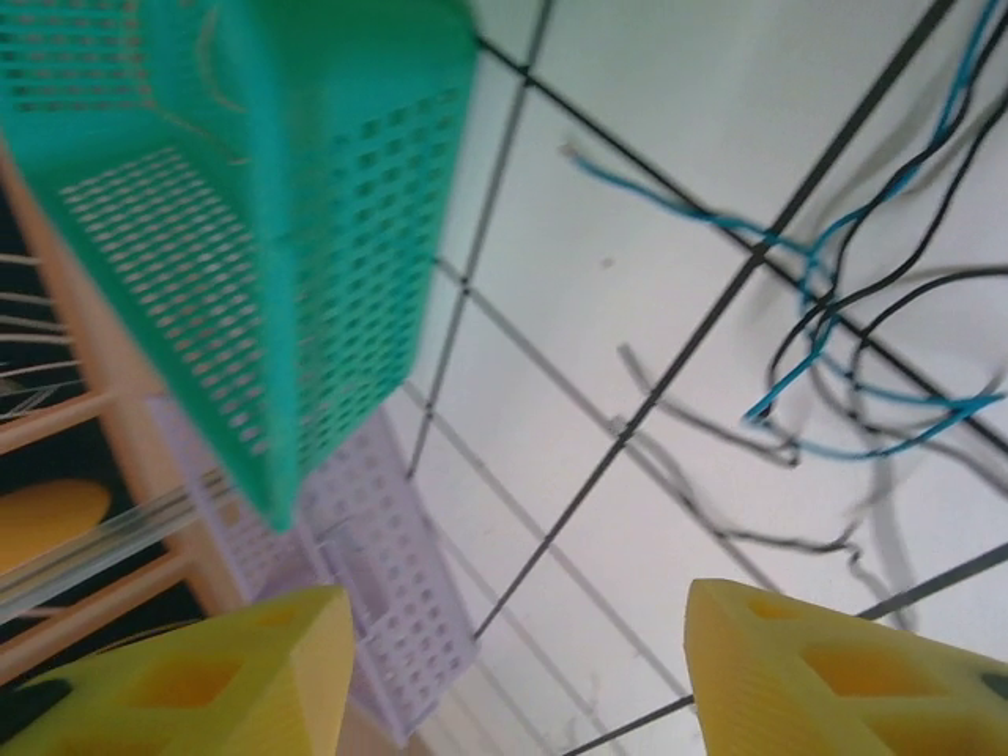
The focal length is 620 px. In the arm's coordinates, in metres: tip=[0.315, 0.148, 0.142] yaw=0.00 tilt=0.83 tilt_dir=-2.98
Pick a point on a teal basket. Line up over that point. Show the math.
Teal basket: at (205, 237)
Spot straight below the gripper: (868, 324)
Offset right in the picture ≈ -0.372 m
Offset up in the picture ≈ -0.056 m (measured in the arm's xy plane; from this camera angle, the point appears above the landing spot)
Picture right, in the arm's axes = (cos(yaw), sin(yaw)) = (cos(0.00), sin(0.00)) = (1.000, 0.000)
Picture up, in the arm's axes = (-sin(yaw), cos(yaw)) = (0.000, 1.000)
Move = offset right · picture right + offset up · picture up = -0.372 · (1.000, 0.000) + (-0.056) · (0.000, 1.000) = (-0.372, -0.056) m
Goal = tip + move = (0.315, 0.148) + (-0.372, -0.056) = (-0.057, 0.092) m
Distance to move = √((-0.372)² + (-0.056)²) = 0.376 m
Already lined up (within 0.02 m)? 0.376 ≥ 0.02, so no
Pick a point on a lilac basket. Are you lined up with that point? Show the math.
Lilac basket: at (363, 536)
Spot straight below the gripper: (868, 324)
Offset right in the picture ≈ -0.222 m
Offset up in the picture ≈ -0.212 m
Picture right, in the arm's axes = (cos(yaw), sin(yaw)) = (cos(0.00), sin(0.00)) = (1.000, 0.000)
Picture up, in the arm's axes = (-sin(yaw), cos(yaw)) = (0.000, 1.000)
Move = offset right · picture right + offset up · picture up = -0.222 · (1.000, 0.000) + (-0.212) · (0.000, 1.000) = (-0.222, -0.212) m
Goal = tip + move = (0.315, 0.148) + (-0.222, -0.212) = (0.093, -0.064) m
Distance to move = √((-0.222)² + (-0.212)²) = 0.307 m
Lined up (within 0.02 m)? 0.307 ≥ 0.02, so no
